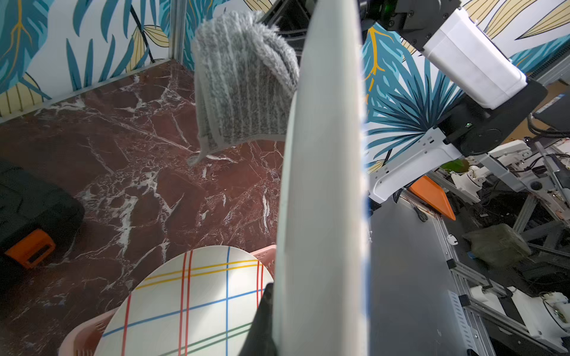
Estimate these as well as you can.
Q: In the actual world, point <109, 139> is how far from point <171, 72>?
A: About 34.6 cm, straight-line.
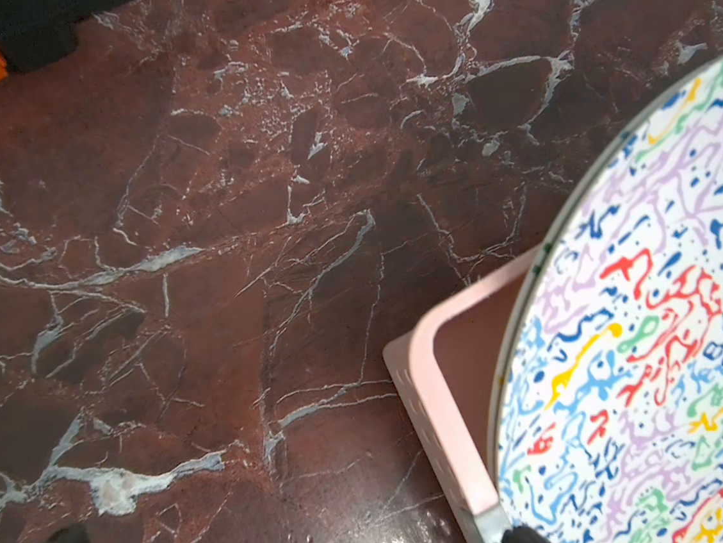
Q: In the actual world, point <474, 181> is how far from point <515, 178>?
A: About 2.6 cm, straight-line.
